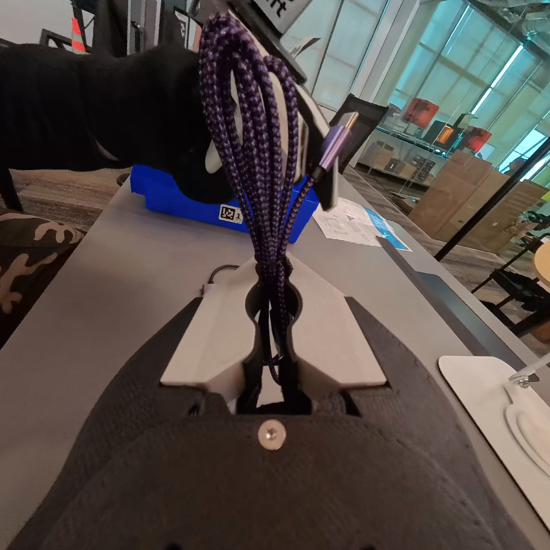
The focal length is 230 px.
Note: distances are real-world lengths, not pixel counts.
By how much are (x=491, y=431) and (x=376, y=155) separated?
5.466m

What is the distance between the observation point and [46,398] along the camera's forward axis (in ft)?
0.558

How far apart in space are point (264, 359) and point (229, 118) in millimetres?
106

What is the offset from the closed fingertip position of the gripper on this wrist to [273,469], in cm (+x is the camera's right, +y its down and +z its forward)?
(-0.1, 5.2, -10.8)

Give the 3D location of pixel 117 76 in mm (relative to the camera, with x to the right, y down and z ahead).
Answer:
(-119, -151, 175)

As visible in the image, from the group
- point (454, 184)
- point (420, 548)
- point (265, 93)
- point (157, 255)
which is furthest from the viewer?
point (454, 184)

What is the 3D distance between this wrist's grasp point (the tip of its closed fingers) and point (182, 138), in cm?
13.5

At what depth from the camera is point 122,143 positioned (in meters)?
0.205

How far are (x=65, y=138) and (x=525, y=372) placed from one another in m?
0.588

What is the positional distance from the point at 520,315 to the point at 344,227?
274.4cm

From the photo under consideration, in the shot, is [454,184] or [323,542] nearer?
[323,542]

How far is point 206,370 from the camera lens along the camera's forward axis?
0.218 ft

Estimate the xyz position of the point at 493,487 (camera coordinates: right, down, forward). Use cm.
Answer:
(21.5, 20.9, 22.7)

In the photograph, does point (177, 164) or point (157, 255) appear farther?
point (157, 255)

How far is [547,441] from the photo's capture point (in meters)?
0.276

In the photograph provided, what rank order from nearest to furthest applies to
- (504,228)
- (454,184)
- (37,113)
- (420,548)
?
1. (420,548)
2. (37,113)
3. (454,184)
4. (504,228)

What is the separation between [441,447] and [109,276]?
0.313 metres

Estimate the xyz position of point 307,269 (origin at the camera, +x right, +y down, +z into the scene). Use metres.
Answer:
(0.016, -0.003, 0.113)

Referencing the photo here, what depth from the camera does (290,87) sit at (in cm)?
7.5

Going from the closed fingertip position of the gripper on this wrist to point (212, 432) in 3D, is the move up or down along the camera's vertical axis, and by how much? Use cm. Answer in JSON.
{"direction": "down", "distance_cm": 4.9}

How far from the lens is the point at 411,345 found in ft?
1.122

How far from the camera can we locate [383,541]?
1.45 inches

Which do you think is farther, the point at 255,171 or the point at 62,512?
the point at 255,171

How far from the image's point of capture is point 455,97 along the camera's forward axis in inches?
175.35

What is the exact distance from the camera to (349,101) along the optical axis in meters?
1.531

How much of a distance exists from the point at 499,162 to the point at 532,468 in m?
6.477

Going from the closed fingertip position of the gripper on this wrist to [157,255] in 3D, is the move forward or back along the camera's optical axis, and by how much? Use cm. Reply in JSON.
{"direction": "forward", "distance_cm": 15.9}
